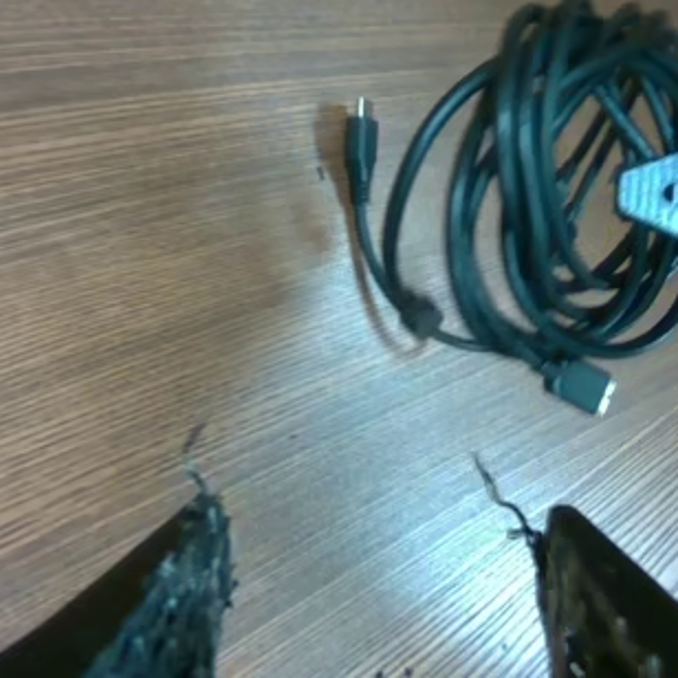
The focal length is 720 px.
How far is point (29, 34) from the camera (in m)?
0.268
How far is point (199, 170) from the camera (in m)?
0.308
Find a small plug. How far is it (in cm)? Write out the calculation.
Position in the image: (359, 139)
Endpoints: (362, 97), (362, 203)
Apparent span = 203 − 97 = 106 px
Actual span ≈ 5.3 cm
Distance = focal length × actual span / apparent span = 720 × 5.3 / 106 = 36.0 cm
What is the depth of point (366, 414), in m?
0.356
